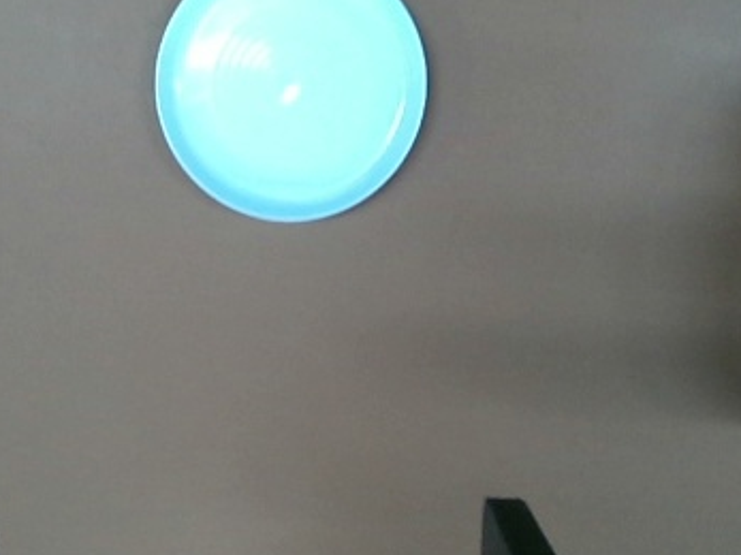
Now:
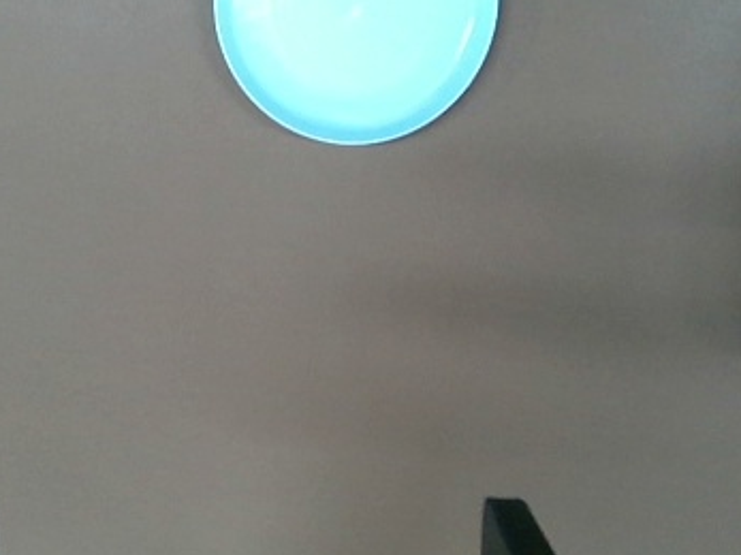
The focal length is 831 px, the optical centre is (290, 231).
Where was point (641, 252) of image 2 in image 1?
[582, 318]
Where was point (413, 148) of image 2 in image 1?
[353, 222]
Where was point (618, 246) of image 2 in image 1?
[559, 313]
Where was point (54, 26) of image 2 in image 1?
[5, 114]
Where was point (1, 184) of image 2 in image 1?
out of view
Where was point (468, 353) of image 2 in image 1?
[418, 423]
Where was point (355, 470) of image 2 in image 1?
[311, 546]
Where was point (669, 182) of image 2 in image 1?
[604, 249]
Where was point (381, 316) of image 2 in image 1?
[330, 389]
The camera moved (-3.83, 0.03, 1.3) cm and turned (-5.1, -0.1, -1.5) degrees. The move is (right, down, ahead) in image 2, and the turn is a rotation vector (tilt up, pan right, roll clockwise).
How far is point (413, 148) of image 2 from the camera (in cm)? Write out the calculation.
Match in image 1: (353, 222)
Lens distortion: small
Without the rotation = (353, 222) rotated by (5.1, 0.1, 1.5) degrees = (356, 149)
Parallax in x = 356 - 413 = -57 px
Pixels from centre = 356 - 290 = 66 px
Depth = (focal length * move right - pixels from centre * move ahead) / parallax = (831 * (-3.83) - 66 * 1.3) / (-57) = (-3182.73 - 85.8) / (-57) = -3268.53 / (-57) = 57.3 cm
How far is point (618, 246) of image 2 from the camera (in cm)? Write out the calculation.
Match in image 1: (559, 313)
Lens distortion: small
Without the rotation = (559, 313) rotated by (5.1, 0.1, 1.5) degrees = (558, 246)
Parallax in x = 558 - 618 = -60 px
Pixels from centre = 558 - 290 = 268 px
Depth = (focal length * move right - pixels from centre * move ahead) / parallax = (831 * (-3.83) - 268 * 1.3) / (-60) = (-3182.73 - 348.4) / (-60) = -3531.13 / (-60) = 58.9 cm
